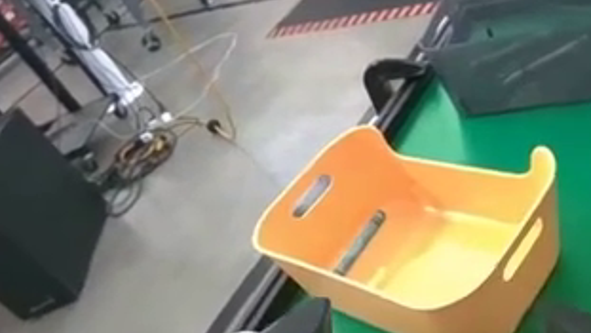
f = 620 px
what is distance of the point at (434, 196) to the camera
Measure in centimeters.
about 49.5 centimeters
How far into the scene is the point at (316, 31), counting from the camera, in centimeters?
about 333.2 centimeters
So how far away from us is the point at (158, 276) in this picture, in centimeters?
about 230.8 centimeters
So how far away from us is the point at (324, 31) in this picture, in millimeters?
about 3289 millimeters
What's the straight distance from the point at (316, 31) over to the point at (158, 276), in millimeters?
about 1631 millimeters
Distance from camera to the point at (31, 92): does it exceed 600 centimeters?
no
